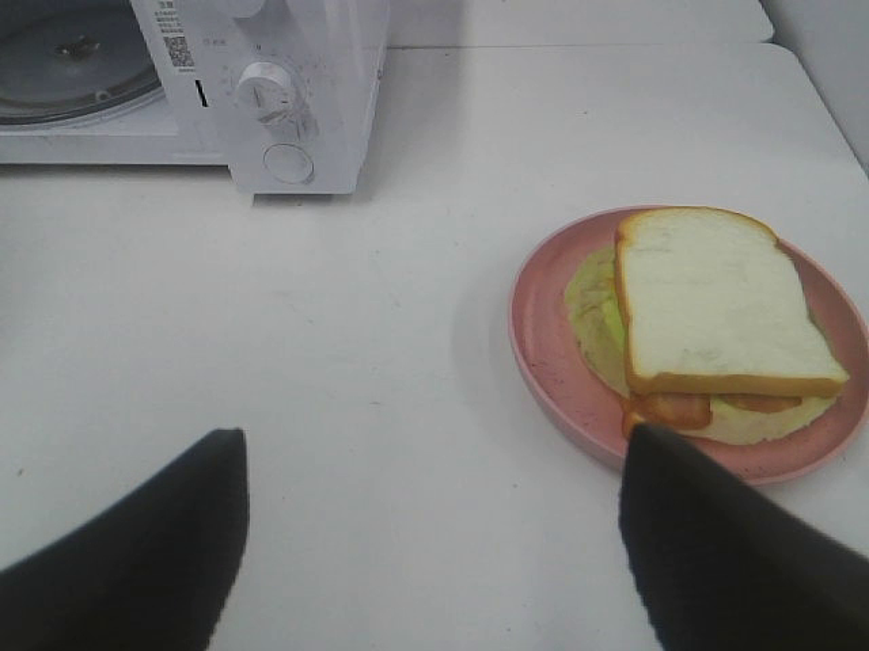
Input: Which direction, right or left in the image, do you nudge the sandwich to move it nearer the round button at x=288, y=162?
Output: left
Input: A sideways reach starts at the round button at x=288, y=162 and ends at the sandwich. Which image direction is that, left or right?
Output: right
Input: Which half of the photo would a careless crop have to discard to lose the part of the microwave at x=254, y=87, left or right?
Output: left
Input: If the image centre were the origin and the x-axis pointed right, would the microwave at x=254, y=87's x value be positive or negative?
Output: negative
